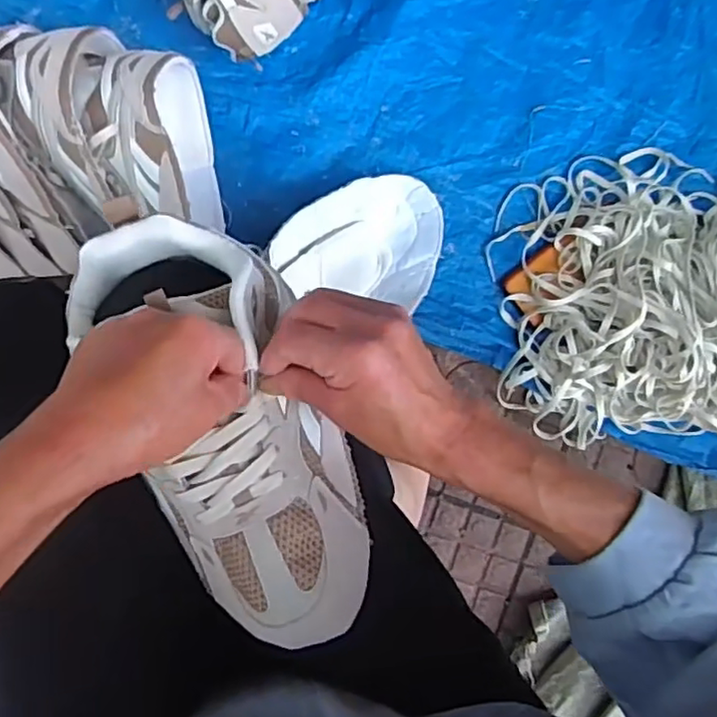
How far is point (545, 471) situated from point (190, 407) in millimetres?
178

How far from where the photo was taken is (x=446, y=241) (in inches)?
29.12

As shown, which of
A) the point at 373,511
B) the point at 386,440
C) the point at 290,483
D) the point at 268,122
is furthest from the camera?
the point at 268,122

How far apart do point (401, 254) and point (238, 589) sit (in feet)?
1.483

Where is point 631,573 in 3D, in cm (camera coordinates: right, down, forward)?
(13.5, 10.6, 31.7)

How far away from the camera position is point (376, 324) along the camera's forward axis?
30.2 cm

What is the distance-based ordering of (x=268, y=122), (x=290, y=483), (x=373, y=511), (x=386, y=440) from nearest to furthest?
(x=386, y=440) → (x=290, y=483) → (x=373, y=511) → (x=268, y=122)

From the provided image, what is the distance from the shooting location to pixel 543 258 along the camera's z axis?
741mm

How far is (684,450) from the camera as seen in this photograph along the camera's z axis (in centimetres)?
75.6

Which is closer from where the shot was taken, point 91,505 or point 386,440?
point 386,440

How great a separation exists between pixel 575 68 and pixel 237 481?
2.157ft

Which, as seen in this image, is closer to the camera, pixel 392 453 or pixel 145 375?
pixel 145 375

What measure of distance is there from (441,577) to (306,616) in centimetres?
13.1

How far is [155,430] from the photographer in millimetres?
252

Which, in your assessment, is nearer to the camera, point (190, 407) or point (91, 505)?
point (190, 407)

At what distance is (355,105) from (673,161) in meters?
0.379

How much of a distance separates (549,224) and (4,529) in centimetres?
65.7

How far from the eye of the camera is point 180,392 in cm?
26.4

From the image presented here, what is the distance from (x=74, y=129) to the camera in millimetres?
556

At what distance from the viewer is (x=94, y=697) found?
36.2 cm

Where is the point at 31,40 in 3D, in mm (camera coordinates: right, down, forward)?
(-293, -284, 575)

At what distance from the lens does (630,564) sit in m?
0.316

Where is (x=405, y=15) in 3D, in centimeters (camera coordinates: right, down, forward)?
(5.2, -38.6, 72.3)
